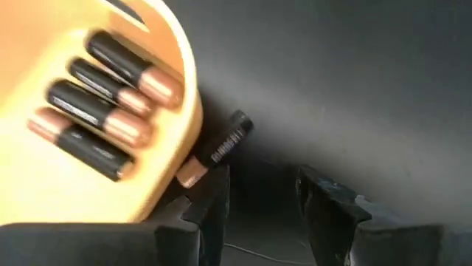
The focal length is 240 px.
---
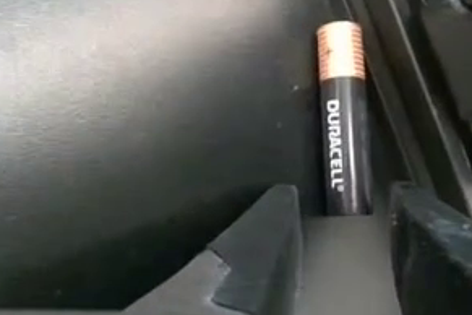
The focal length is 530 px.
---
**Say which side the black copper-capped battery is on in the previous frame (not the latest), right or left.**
Left.

